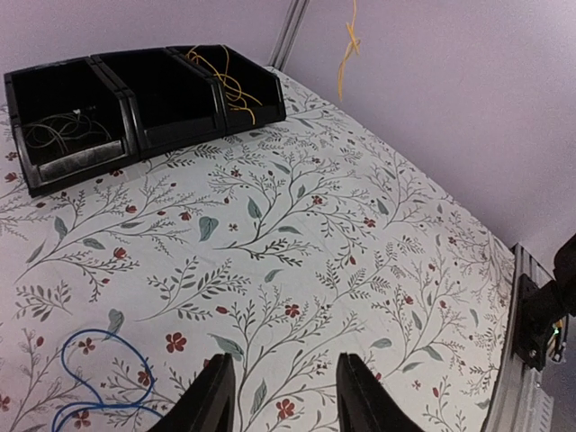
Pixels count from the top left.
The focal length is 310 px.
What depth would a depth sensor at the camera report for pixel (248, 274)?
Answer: 0.27 metres
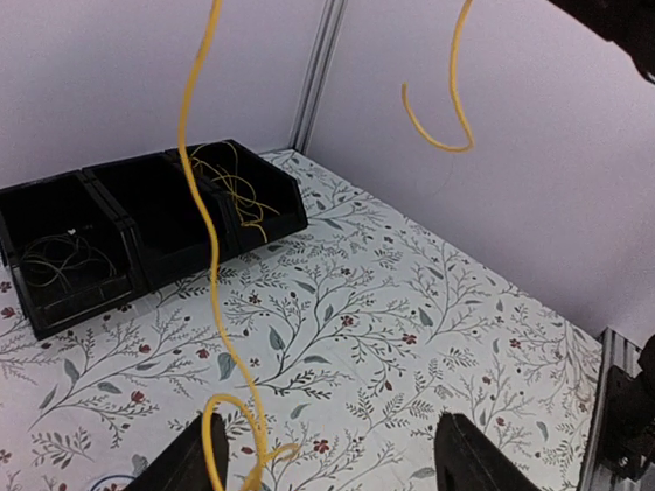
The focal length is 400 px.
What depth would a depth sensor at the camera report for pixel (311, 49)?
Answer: 0.74 metres
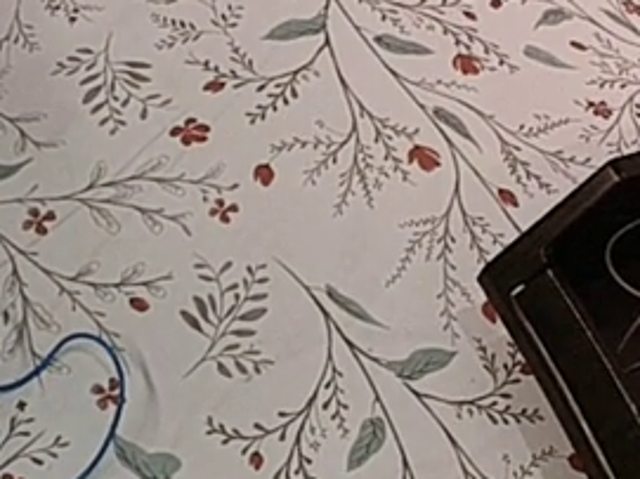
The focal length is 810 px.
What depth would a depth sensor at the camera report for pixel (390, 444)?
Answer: 0.28 metres
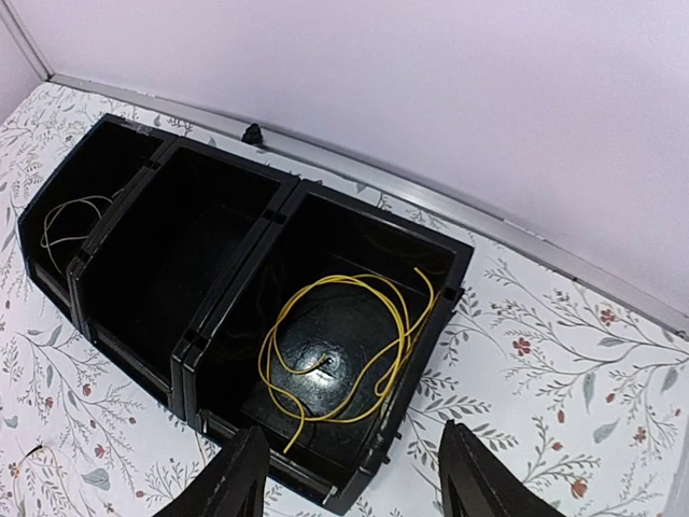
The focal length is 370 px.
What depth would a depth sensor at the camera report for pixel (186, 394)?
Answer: 0.20 metres
